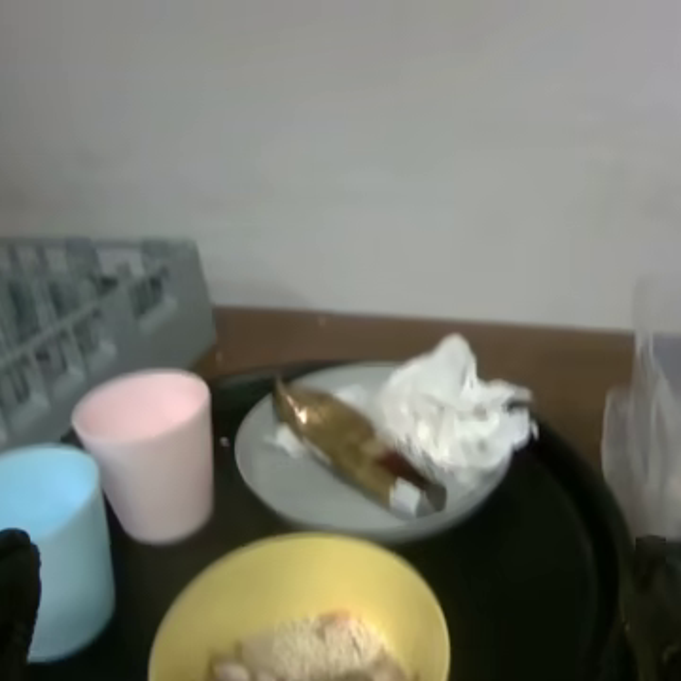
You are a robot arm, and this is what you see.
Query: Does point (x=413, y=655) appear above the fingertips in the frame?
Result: No.
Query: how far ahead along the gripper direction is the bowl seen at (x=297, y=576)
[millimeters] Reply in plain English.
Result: Along the tool axis, the bowl seen at (x=297, y=576) sits beyond the tool tip by 155 millimeters.
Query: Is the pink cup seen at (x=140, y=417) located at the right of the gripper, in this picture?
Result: no
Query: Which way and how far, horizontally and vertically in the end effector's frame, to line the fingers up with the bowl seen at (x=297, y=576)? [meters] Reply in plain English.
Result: To center the bowl seen at (x=297, y=576) on the tool axis, the gripper moves 0.016 meters to the left and 0.161 meters down.
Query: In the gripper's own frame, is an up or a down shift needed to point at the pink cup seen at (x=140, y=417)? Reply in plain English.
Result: In the gripper's frame, the vertical direction toward the pink cup seen at (x=140, y=417) is down.
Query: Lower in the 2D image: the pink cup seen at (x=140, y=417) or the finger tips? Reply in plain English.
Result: In the 2D image, the finger tips appear lower than the pink cup seen at (x=140, y=417).
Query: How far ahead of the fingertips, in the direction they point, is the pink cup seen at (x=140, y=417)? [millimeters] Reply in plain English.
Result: The fingertips would come level with the pink cup seen at (x=140, y=417) after a forward move of 255 millimeters.
